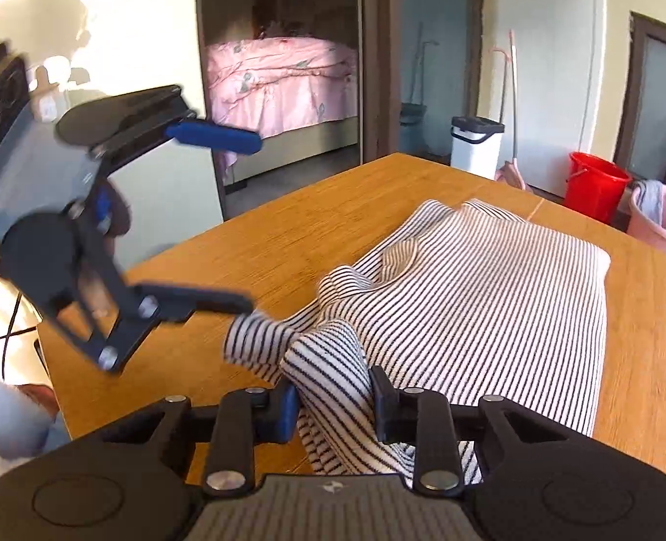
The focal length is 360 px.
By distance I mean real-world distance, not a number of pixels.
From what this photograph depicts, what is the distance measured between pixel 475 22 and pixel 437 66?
0.368 m

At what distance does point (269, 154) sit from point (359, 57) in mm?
706

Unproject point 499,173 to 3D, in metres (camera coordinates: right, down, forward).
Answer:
(0.885, -0.526, 1.743)

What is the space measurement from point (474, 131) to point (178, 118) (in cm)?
152.4

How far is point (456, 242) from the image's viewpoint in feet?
0.949

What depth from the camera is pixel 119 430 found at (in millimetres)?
68

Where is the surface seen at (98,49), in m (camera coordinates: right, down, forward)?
(-0.464, -0.449, 0.505)

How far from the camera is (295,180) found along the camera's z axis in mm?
1743

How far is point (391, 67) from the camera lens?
122.6 cm

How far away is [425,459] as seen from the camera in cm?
6.2

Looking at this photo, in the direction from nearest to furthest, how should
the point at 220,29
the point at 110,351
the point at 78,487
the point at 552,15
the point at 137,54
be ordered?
1. the point at 78,487
2. the point at 110,351
3. the point at 137,54
4. the point at 552,15
5. the point at 220,29

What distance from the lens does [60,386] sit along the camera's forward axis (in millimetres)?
203

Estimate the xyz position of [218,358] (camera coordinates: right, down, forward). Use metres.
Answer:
(-0.079, 0.059, 0.233)

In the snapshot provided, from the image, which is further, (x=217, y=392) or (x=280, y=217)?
(x=280, y=217)

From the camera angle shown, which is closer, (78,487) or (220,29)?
(78,487)

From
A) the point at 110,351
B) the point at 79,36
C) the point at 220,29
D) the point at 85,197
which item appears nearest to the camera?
the point at 110,351

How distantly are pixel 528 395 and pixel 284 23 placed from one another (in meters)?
3.924

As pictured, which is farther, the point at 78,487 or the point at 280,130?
the point at 280,130

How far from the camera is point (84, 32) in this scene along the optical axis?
463 mm

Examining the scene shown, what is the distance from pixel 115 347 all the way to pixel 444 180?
479 millimetres

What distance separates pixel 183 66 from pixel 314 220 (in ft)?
1.864

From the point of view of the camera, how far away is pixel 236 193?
166.7 centimetres

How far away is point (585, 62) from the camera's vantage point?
1278 millimetres
